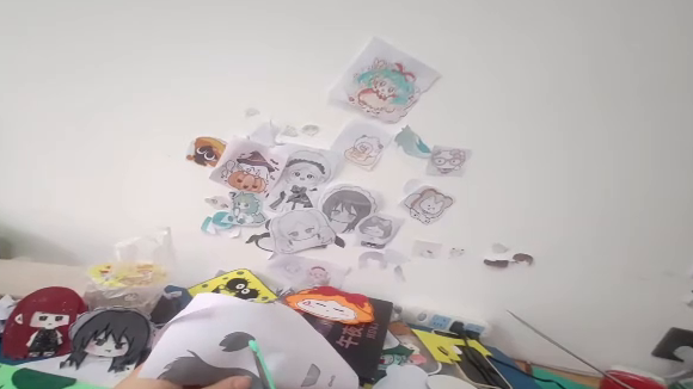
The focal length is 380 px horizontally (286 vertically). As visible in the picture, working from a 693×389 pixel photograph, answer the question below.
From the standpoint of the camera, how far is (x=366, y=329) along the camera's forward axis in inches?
21.83

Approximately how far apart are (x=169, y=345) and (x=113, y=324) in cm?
24.2

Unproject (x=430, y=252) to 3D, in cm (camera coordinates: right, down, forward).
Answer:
(14.7, 14.3, 72.5)

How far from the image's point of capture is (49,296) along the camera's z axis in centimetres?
40.8

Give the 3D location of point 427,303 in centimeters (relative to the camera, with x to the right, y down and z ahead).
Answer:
(14.6, 27.4, 73.2)

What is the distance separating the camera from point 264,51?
4.092ft

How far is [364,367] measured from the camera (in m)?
0.464

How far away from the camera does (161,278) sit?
1.414 ft

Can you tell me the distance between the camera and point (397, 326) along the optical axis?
622mm

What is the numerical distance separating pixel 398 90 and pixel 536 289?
0.554 metres

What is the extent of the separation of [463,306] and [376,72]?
1.884 feet

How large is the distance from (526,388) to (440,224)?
356 millimetres

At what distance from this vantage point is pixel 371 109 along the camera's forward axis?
25.34 inches

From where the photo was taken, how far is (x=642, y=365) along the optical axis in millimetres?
865

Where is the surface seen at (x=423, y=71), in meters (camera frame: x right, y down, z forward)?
(0.112, -0.253, 0.643)

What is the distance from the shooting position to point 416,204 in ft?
2.292
